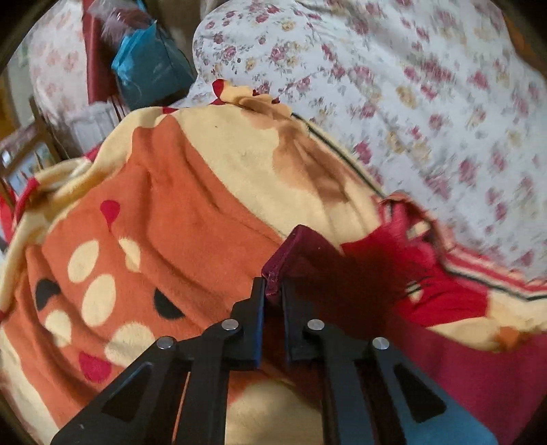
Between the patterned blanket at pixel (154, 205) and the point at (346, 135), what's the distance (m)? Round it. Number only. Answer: 0.21
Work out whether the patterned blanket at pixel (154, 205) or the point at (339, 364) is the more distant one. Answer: patterned blanket at pixel (154, 205)
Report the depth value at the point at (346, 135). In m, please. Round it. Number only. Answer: 0.21
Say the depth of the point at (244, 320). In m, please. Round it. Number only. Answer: 0.08
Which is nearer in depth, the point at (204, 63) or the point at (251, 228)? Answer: point at (251, 228)
